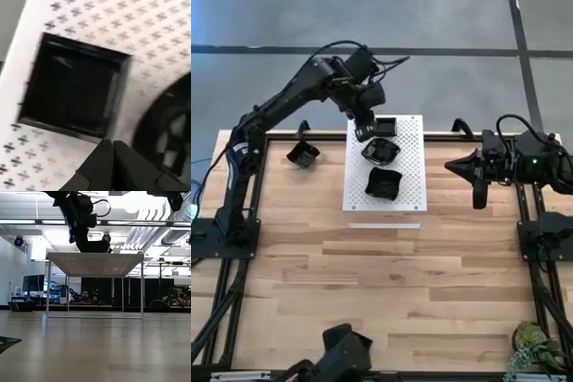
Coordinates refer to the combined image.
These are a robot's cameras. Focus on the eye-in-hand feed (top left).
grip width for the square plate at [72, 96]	5.9 cm.
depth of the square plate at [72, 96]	16.6 cm.
